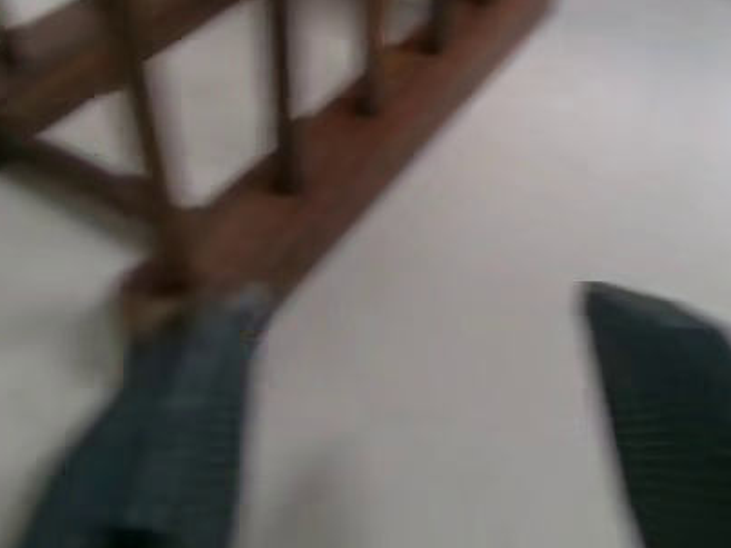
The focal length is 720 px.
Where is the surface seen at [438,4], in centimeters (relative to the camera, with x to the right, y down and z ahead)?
(2.1, -7.9, 20.6)

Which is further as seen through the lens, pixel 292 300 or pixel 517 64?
pixel 517 64

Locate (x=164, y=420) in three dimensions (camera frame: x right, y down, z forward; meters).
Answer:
(-0.019, 0.014, 0.068)

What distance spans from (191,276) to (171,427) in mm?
84

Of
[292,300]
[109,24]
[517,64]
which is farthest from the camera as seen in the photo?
[517,64]

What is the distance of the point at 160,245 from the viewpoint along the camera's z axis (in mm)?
139

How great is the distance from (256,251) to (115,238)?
5.0 cm

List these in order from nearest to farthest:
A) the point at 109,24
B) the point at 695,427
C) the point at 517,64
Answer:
the point at 695,427
the point at 109,24
the point at 517,64

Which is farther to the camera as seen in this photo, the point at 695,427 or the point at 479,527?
the point at 479,527

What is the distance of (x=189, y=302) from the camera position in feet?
0.485

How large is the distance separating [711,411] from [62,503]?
62 mm

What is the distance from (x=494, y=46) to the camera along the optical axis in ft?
0.754

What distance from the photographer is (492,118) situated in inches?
9.09

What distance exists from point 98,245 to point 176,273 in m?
0.051

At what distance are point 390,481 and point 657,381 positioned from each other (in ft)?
0.238

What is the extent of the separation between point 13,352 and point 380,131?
104 mm

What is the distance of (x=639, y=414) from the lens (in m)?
0.089

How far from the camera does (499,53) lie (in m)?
0.239

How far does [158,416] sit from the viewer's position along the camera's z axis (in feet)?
0.226

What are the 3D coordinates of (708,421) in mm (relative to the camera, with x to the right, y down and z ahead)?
(34, 15, 73)

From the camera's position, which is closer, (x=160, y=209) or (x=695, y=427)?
(x=695, y=427)

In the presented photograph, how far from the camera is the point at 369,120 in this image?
0.624ft

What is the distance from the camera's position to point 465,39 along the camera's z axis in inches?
8.67
